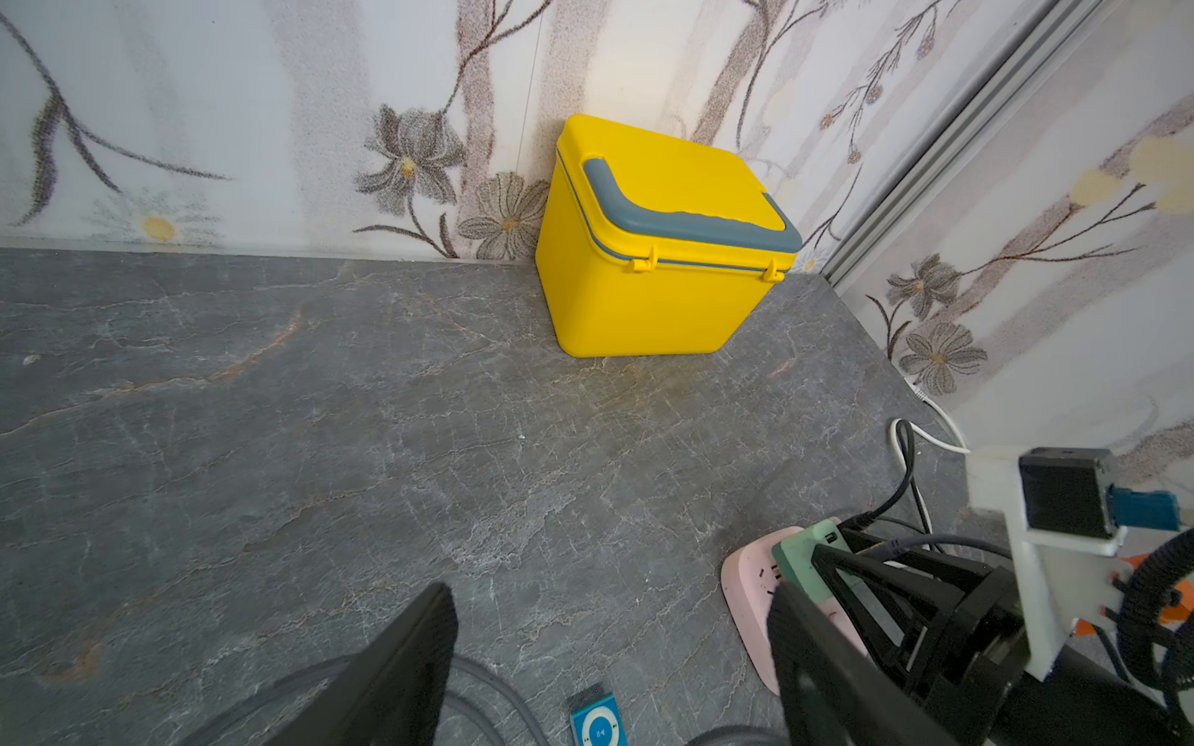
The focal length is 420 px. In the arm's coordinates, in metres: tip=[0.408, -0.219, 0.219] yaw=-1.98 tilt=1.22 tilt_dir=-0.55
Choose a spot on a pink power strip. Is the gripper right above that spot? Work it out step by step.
Pink power strip: at (750, 582)
Going straight down, the gripper lands at: (477, 700)
Gap right in the image ~ 0.180 m
Gap up in the image ~ 0.069 m
Image right, in the arm's axes = (cos(yaw), sin(yaw)) = (cos(-1.98), sin(-1.98)) = (-0.398, -0.917)
Image up, in the arm's axes = (-sin(yaw), cos(yaw)) = (0.917, -0.398)
Move = gap right * image right + gap up * image up = 0.180 * (-0.398, -0.917) + 0.069 * (0.917, -0.398) = (-0.008, -0.193) m
New position = tip + move = (0.408, -0.219) + (-0.008, -0.193) = (0.400, -0.412) m
Length of the move = sqrt((-0.008)**2 + (-0.193)**2) = 0.193 m
Lined up (within 0.02 m)? 0.193 >= 0.02, so no
